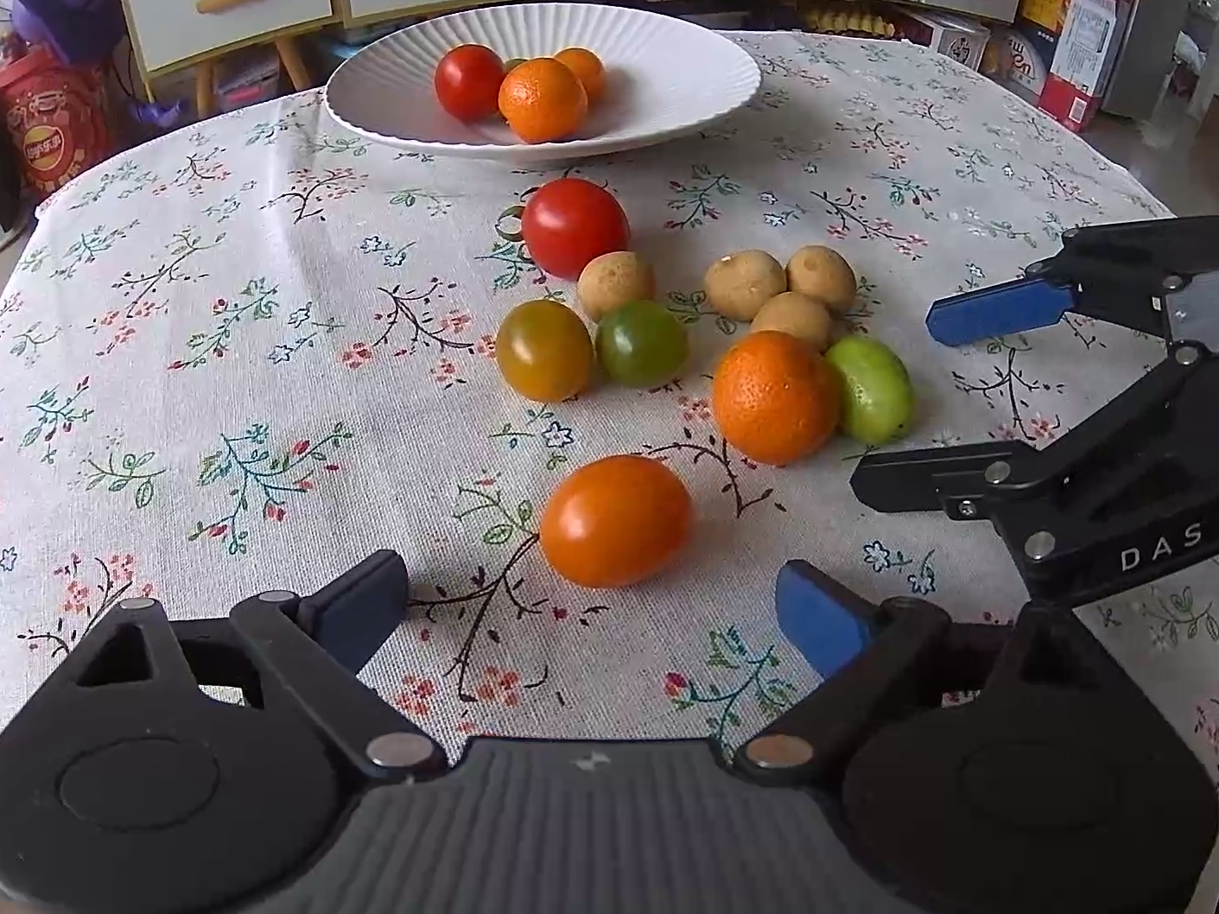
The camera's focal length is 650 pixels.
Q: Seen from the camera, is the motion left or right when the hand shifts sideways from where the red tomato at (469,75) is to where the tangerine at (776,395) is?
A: right
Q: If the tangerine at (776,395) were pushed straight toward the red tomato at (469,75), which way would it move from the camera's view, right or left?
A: left
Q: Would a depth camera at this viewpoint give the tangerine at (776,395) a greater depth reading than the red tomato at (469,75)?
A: no
